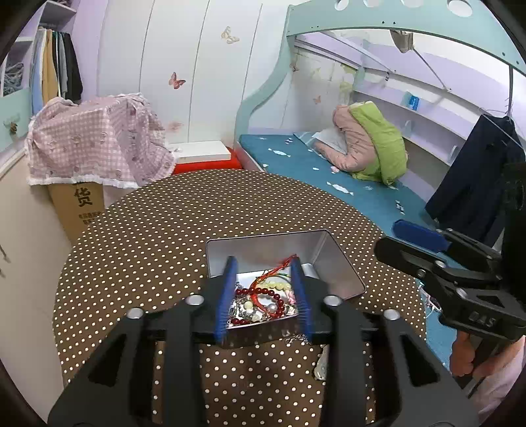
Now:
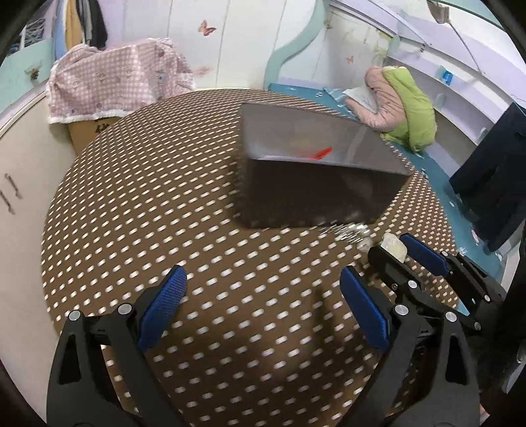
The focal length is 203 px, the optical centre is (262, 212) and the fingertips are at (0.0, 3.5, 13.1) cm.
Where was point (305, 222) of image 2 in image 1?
[273, 337]
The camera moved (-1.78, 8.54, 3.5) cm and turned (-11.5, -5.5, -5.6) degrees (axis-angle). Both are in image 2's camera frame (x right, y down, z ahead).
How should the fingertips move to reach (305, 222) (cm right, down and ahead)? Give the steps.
In image 1: (273, 337)
Lens distortion: too large to triangulate
Estimated depth ~ 16.0 cm
Right of the camera ~ 3.5 cm
Down from the camera ~ 0.9 cm
Offset = (right, down, depth) - fingertips = (3.5, 0.9, 16.0) - (0.0, 3.5, 13.1) = (3.5, -2.6, 2.9) cm
Between the fingers? no
